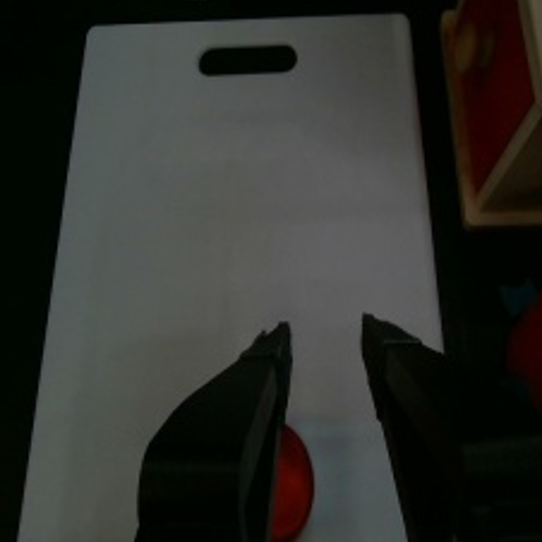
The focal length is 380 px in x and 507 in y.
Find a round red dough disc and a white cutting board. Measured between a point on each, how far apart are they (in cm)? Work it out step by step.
Round red dough disc: at (284, 485), depth ≈ 18.4 cm
White cutting board: at (241, 226), depth ≈ 24.8 cm
Offset across the image ≈ 10.9 cm
Depth offset = 24.8 - 18.4 = 6.4 cm
Straight-line distance = √(offset across the image² + depth offset²) = √(10.9² + 6.4²) = 12.6 cm
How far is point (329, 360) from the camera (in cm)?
23.0
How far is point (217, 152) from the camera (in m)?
0.260
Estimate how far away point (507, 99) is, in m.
0.200
